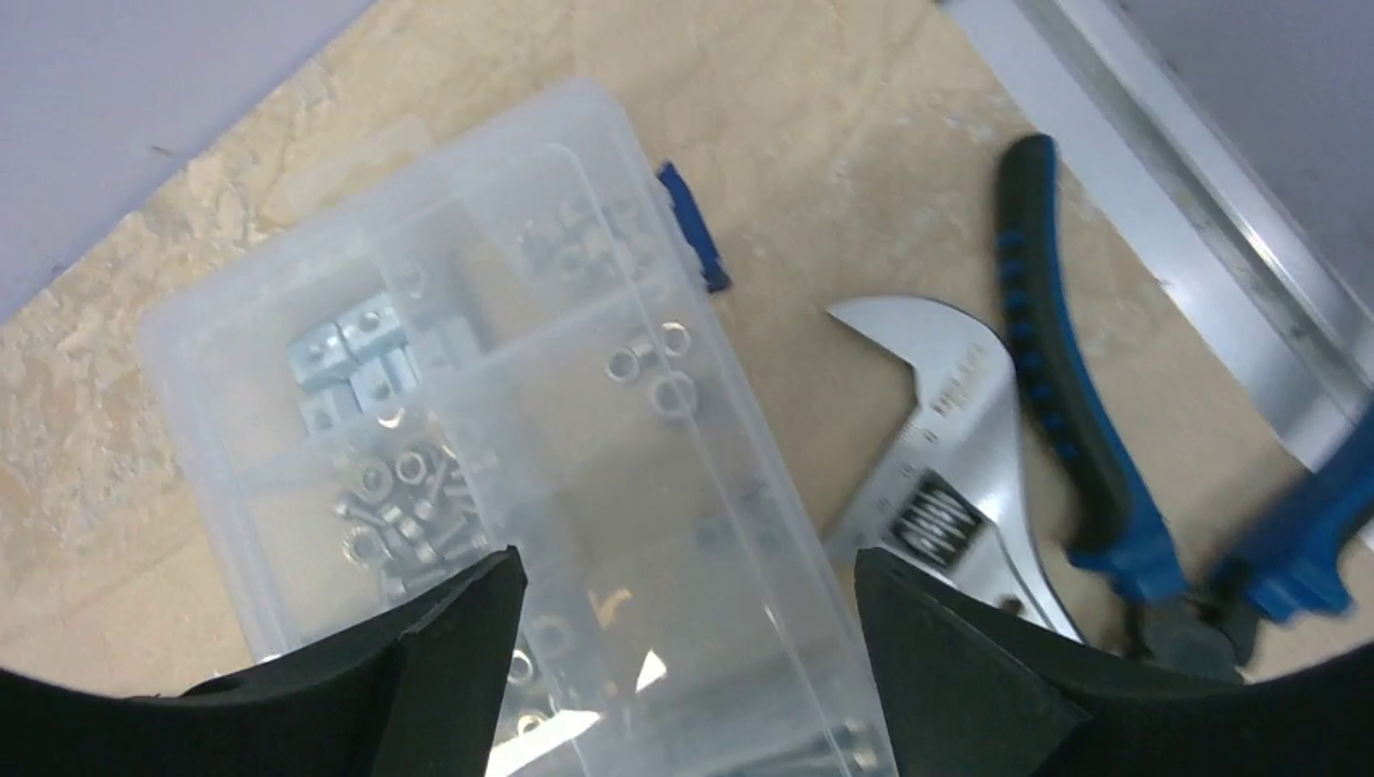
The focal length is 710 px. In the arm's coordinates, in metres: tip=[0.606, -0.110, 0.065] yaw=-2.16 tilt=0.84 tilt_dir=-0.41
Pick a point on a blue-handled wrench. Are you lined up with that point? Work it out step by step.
Blue-handled wrench: at (1275, 578)
Going straight down, the gripper lands at: (718, 547)
Offset right in the image ≈ 0.125 m
Offset up in the image ≈ -0.004 m
Image right, in the arm's axes = (cos(yaw), sin(yaw)) = (cos(-2.16), sin(-2.16)) = (-0.556, -0.831)
Image up, in the arm's axes = (-sin(yaw), cos(yaw)) = (0.831, -0.556)
Move = offset right * image right + offset up * image up = 0.125 * (-0.556, -0.831) + (-0.004) * (0.831, -0.556) = (-0.073, -0.102) m
Goal = tip + move = (0.606, -0.110) + (-0.073, -0.102) = (0.533, -0.212) m
Distance to move = sqrt((-0.073)^2 + (-0.102)^2) = 0.125 m
Lined up (within 0.02 m)? 0.125 >= 0.02, so no
